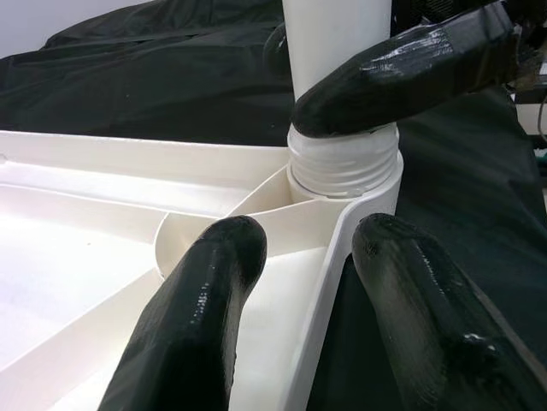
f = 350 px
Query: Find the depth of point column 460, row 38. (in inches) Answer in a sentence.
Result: Relative to the camera, point column 460, row 38 sits at a depth of 4.1 inches.
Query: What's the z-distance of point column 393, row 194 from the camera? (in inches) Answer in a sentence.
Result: Point column 393, row 194 lies at roughly 6.3 inches from the camera.
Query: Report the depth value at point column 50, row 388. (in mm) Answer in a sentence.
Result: Looking through the camera, point column 50, row 388 is about 133 millimetres away.
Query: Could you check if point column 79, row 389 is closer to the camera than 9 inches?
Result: Yes.
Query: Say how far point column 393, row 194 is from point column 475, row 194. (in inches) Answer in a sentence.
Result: Point column 475, row 194 lies at a distance from point column 393, row 194 of about 2.2 inches.
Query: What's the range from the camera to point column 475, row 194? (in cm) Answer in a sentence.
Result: Point column 475, row 194 is at a depth of 18.4 centimetres.
